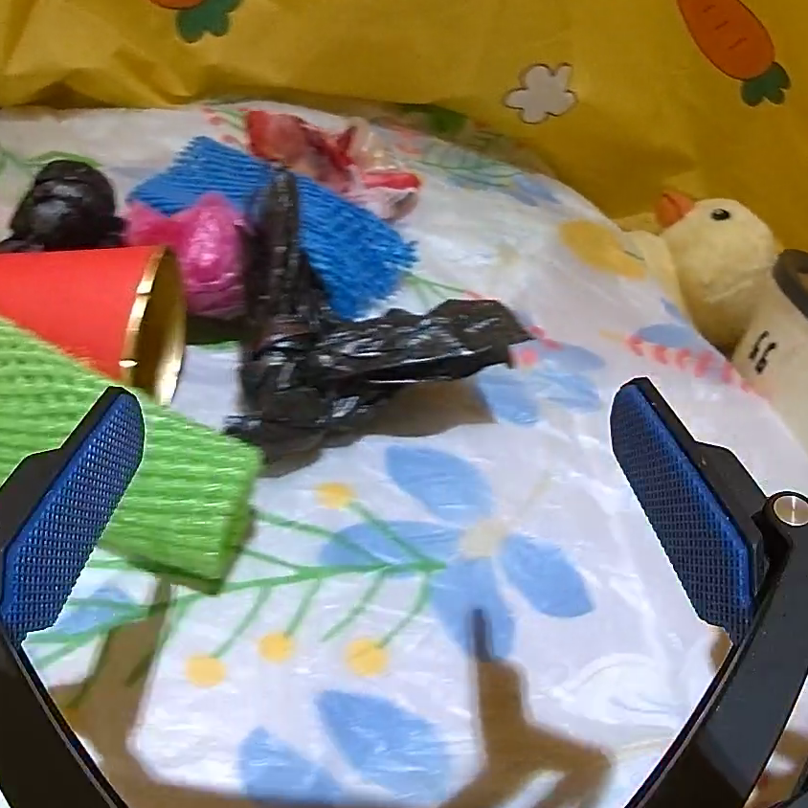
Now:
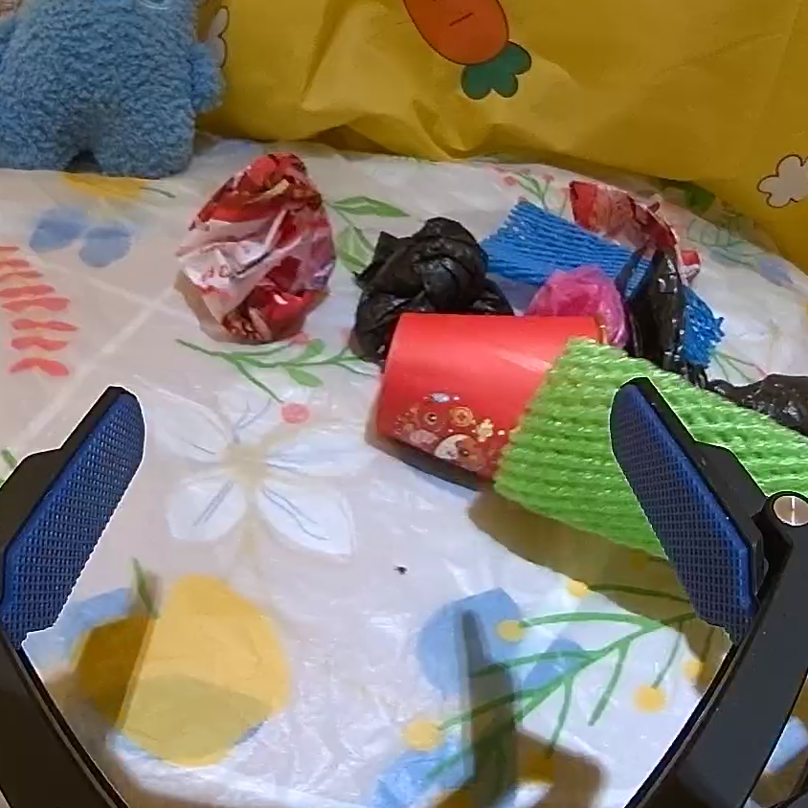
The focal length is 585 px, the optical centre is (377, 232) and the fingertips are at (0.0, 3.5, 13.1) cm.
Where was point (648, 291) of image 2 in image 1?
[260, 212]
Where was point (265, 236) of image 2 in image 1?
out of view
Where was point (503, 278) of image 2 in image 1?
[157, 216]
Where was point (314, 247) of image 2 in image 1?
out of view
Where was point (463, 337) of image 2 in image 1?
[31, 273]
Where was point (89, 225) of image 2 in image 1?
out of view
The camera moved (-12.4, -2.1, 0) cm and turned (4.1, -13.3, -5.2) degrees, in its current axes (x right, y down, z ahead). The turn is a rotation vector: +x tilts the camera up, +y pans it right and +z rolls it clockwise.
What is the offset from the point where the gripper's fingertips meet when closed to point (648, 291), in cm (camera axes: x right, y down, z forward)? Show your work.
Same point in image 1: (260, 212)
Lens distortion: too large to triangulate
Depth by eye ≈ 26.7 cm
Right of the camera ≈ 13.5 cm
Down from the camera ≈ 2.9 cm
From the fingertips = (right, down, depth) − fingertips = (13.5, 2.9, 26.7) − (0.0, 3.5, 13.1) = (13.5, -0.6, 13.6) cm
Would the fingertips close on that exact spot? no
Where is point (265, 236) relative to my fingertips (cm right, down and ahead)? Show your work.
Same point in image 1: out of view, so can't triangulate
Depth by eye ≈ 28.3 cm
Right of the camera = (x − centre x) × depth ÷ focal length = (265 − 377) × 28.3 ÷ 585 = -5.4 cm
Down from the camera = (y − centre y) × depth ÷ focal length = (236 − 232) × 28.3 ÷ 585 = 0.2 cm
From the fingertips = (right, down, depth) − fingertips = (-5.4, 0.2, 28.3) − (0.0, 3.5, 13.1) = (-5.4, -3.3, 15.2) cm
Would the fingertips close on that exact spot? no
